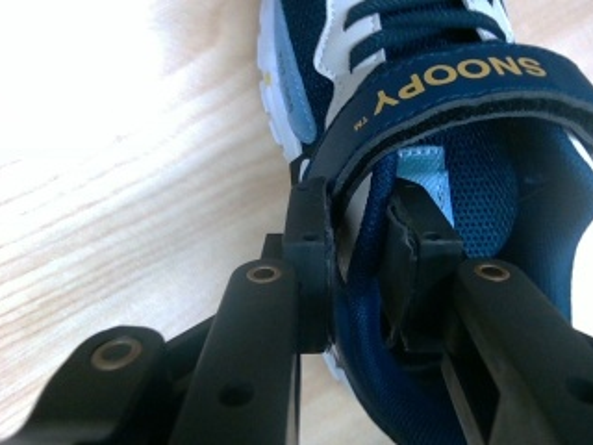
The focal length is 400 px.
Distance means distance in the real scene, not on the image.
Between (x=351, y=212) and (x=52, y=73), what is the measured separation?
14.6cm

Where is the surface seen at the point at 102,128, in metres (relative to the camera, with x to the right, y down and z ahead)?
(-0.082, -0.040, 0.178)

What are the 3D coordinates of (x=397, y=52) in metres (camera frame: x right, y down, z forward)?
(0.028, -0.048, 0.111)

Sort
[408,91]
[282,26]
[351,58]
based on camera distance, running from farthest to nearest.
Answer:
1. [282,26]
2. [351,58]
3. [408,91]

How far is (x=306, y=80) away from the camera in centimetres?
13.7

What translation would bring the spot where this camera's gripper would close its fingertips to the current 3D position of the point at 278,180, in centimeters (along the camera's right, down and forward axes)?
(-2.1, -1.4, 7.5)

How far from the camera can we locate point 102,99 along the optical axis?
0.177m

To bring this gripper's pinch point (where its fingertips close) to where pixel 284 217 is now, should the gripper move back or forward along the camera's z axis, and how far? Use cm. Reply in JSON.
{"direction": "forward", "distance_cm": 7.7}

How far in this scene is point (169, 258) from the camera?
0.606 feet

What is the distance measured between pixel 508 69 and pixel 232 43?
0.402 feet

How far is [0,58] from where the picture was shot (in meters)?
0.175

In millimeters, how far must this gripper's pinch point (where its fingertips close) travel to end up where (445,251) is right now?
34

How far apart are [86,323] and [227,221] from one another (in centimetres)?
7.8

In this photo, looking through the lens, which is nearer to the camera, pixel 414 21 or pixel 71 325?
pixel 414 21

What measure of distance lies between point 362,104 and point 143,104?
0.377 feet

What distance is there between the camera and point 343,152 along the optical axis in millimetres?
103

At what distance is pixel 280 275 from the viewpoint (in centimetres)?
7.9

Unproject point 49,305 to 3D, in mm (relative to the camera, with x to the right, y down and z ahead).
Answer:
(-109, 36, 186)

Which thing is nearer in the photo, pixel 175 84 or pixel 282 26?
pixel 282 26

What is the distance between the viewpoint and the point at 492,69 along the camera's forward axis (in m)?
0.090

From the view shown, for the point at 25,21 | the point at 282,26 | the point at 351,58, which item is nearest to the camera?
the point at 351,58

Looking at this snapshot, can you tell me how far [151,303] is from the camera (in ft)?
0.612

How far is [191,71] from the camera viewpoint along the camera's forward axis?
0.177m

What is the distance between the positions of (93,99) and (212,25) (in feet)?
0.195

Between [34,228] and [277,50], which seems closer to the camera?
[277,50]

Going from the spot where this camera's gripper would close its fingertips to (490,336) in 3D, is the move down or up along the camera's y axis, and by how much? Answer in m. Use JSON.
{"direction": "down", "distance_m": 0.023}

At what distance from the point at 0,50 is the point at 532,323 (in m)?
0.213
